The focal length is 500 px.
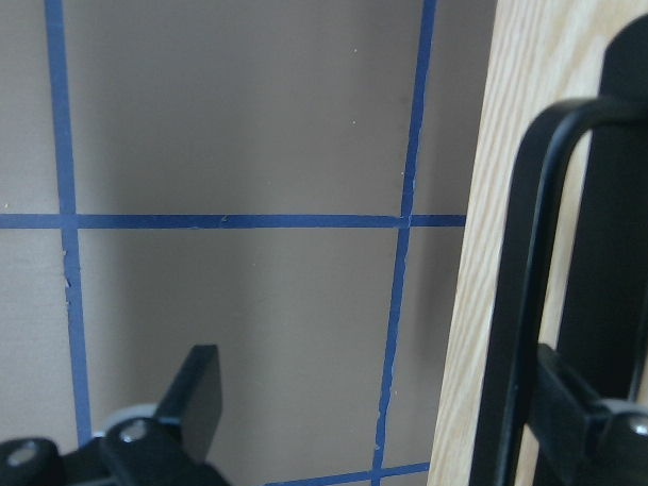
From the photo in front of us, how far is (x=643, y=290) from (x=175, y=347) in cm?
31.8

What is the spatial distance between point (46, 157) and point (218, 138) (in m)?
0.108

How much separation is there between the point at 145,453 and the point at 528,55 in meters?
0.178

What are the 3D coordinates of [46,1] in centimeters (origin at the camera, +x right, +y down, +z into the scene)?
(-16.3, -14.2, 29.2)

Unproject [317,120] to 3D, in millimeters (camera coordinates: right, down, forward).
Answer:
(-5, -87, 351)

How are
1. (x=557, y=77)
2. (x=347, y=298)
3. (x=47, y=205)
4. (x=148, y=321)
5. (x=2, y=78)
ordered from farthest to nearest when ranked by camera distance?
(x=347, y=298), (x=148, y=321), (x=47, y=205), (x=2, y=78), (x=557, y=77)

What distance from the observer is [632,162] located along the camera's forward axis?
0.132m

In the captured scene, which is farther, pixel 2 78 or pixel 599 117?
pixel 2 78

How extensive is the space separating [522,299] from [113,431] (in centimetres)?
9.8

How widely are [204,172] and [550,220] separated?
26.5cm

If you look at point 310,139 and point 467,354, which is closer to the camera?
point 467,354

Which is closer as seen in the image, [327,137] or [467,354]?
[467,354]

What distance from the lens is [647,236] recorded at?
0.129 m

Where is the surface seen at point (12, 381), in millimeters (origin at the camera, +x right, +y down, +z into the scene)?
(-218, 97, 352)

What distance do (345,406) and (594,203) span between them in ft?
1.071

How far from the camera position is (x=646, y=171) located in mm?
129

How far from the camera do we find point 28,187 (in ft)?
1.045

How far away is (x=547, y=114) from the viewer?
12.3 centimetres

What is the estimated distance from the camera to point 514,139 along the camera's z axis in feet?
0.631

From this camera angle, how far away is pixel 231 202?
353 mm

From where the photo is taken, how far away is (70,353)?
356mm

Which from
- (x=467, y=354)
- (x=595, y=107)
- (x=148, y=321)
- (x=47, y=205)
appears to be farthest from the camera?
(x=148, y=321)

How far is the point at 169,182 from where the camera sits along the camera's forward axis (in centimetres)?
33.9
